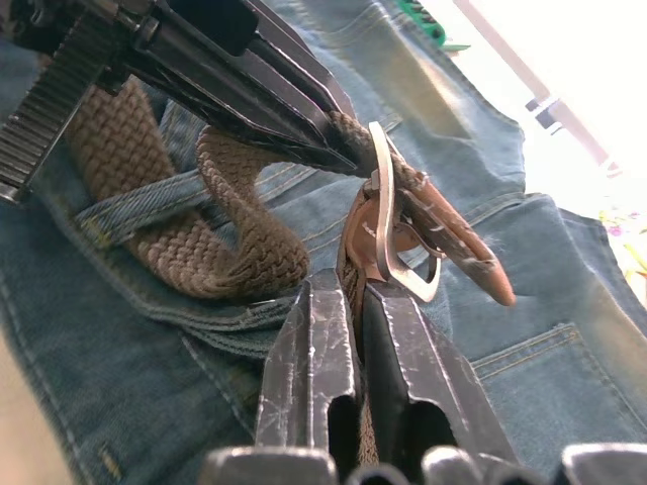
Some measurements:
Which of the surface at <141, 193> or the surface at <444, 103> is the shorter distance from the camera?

Of the surface at <141, 193> and the surface at <444, 103>, the lower depth value goes to the surface at <141, 193>.

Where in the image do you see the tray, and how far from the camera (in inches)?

I can't tell, because I don't see any tray.

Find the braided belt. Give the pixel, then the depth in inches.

<214, 239>, 5 inches

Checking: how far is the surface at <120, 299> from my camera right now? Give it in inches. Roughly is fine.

Relative to the camera, the surface at <120, 299> sits at a depth of 5 inches.

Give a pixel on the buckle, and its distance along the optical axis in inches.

<385, 217>, 4 inches

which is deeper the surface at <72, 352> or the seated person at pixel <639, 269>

I can't answer that: there isn't a seated person in the photo.

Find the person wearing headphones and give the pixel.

This photo doesn't show any person wearing headphones.

